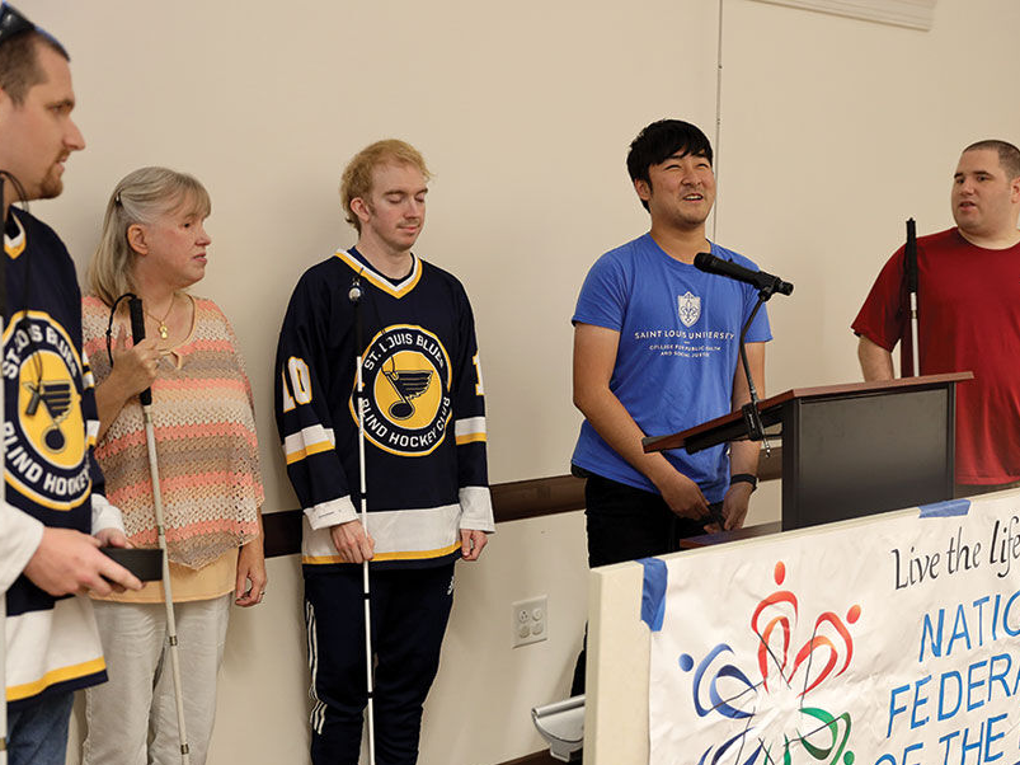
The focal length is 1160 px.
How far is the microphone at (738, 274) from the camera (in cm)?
227.1
